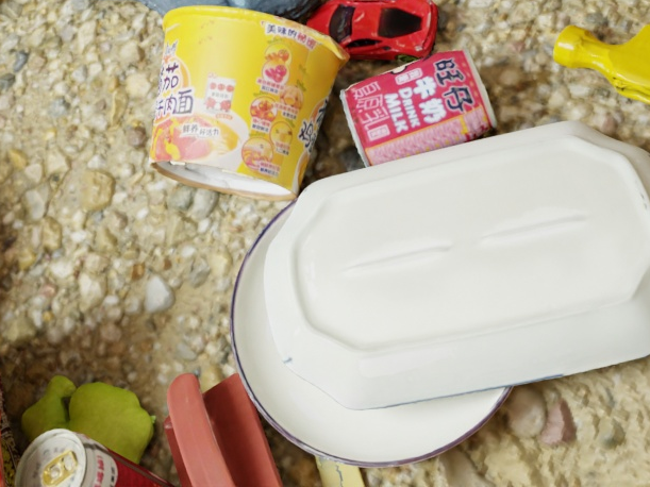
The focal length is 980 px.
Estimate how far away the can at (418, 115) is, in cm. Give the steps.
Opposite edges: (350, 130), (484, 86)
Actual size: about 9.9 cm
Apparent size = sqrt((484 - 350)^2 + (130 - 86)^2) = 141 px
Distance from the camera = focal length * actual size / apparent size = 980 * 9.9 / 141 = 68.8 cm
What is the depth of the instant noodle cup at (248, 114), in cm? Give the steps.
Opposite edges: (162, 24), (348, 60)
Actual size: about 13.5 cm
Apparent size = sqrt((348 - 162)^2 + (60 - 24)^2) = 189 px
Distance from the camera = focal length * actual size / apparent size = 980 * 13.5 / 189 = 70.0 cm
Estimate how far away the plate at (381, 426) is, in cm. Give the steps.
Opposite edges: (246, 253), (464, 440)
Actual size: about 18.8 cm
Apparent size = sqrt((464 - 246)^2 + (440 - 253)^2) = 287 px
Distance from the camera = focal length * actual size / apparent size = 980 * 18.8 / 287 = 64.2 cm
